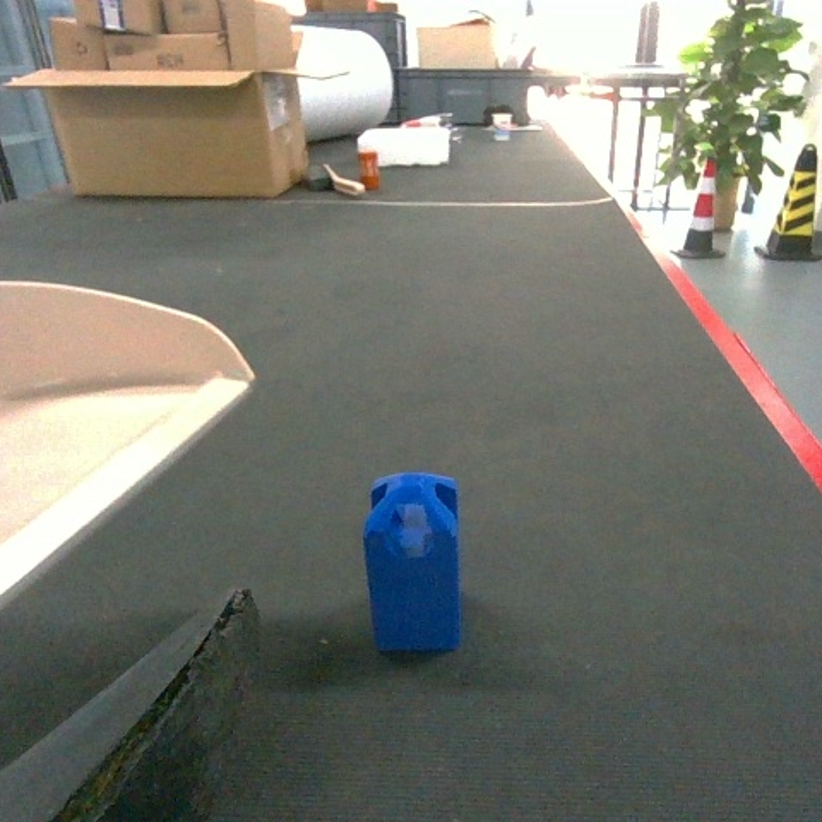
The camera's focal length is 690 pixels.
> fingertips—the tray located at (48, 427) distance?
329 millimeters in a straight line.
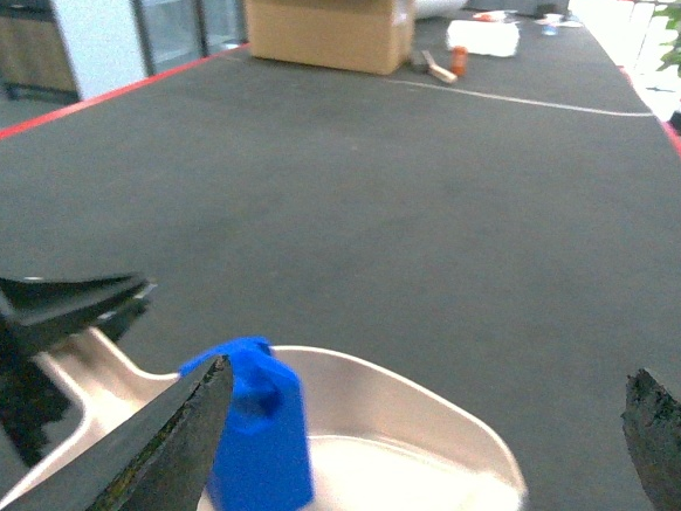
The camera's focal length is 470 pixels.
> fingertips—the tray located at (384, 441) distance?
192 millimeters in a straight line.
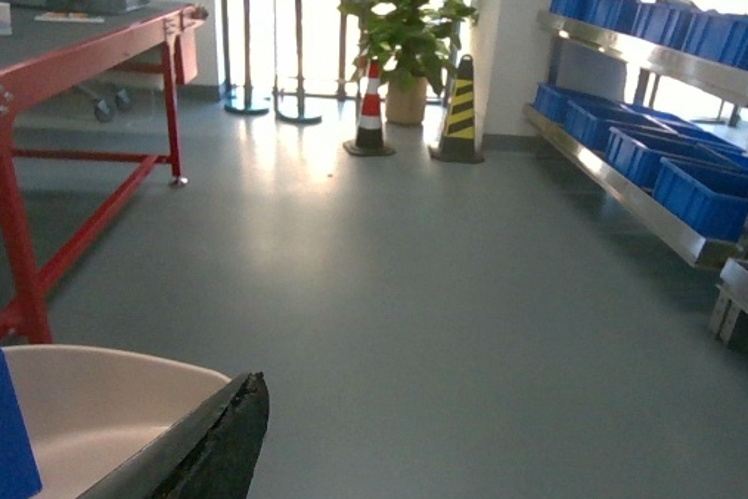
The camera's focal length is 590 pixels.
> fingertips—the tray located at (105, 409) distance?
269 millimeters in a straight line.
